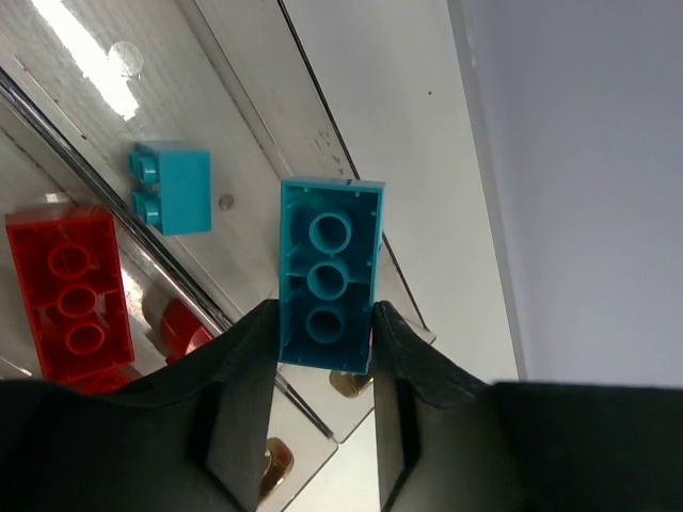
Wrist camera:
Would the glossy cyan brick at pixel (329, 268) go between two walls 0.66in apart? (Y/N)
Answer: N
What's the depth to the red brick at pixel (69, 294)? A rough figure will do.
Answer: 15cm.
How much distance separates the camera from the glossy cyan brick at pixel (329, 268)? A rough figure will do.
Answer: That's 14cm.
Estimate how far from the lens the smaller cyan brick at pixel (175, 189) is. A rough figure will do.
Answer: About 15cm.
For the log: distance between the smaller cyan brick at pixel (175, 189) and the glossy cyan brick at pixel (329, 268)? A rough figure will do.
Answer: Roughly 6cm in a straight line.
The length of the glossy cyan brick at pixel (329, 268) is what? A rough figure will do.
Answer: Roughly 6cm at its longest.
